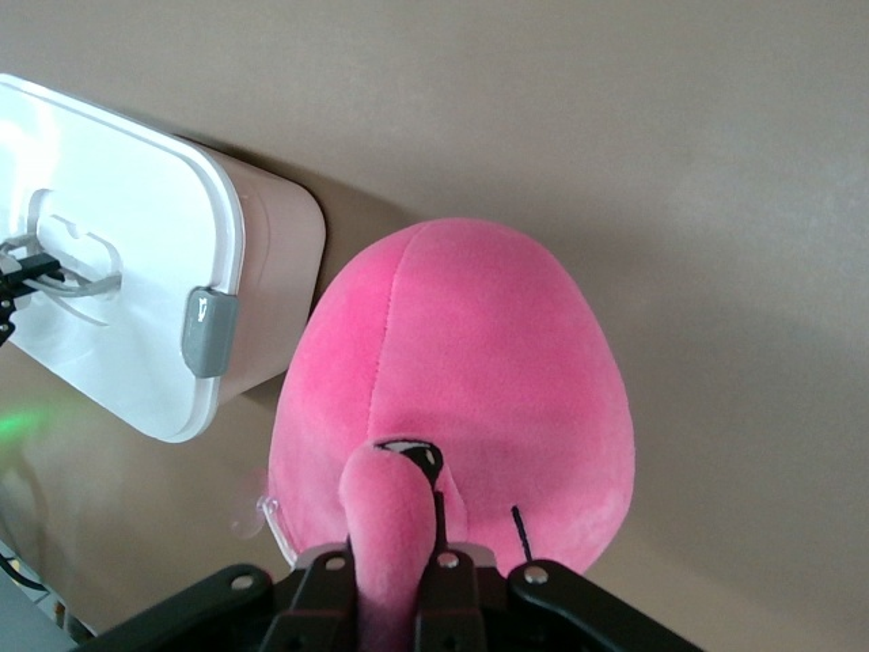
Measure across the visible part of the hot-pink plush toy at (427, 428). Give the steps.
Physical span ≈ 12.8 cm
Edge pixels: (273, 496), (609, 350)
Span in pixels = √((609 − 273)² + (496 − 350)²) = 366 px
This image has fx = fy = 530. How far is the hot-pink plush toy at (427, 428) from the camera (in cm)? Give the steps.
Depth = focal length × physical span ÷ span in pixels = 530 × 12.8 ÷ 366 = 18.5 cm
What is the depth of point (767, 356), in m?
0.352
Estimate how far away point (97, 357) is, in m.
0.439
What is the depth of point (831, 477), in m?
0.348
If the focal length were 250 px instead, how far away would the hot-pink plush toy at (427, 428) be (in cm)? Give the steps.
Depth = focal length × physical span ÷ span in pixels = 250 × 12.8 ÷ 366 = 8.7 cm
